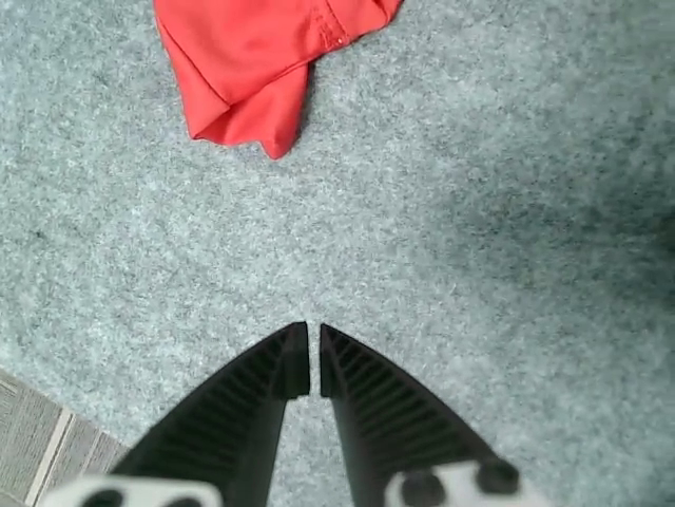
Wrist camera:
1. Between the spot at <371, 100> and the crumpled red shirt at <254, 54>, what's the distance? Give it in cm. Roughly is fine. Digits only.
5
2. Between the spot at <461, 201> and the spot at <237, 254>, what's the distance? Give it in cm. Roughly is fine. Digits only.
10
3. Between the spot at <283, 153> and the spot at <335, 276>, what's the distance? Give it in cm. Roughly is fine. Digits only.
6
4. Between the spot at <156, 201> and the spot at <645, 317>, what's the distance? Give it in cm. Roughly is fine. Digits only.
21
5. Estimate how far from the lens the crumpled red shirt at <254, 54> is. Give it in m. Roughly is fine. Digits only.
0.18
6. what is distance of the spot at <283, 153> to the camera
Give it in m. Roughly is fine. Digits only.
0.20
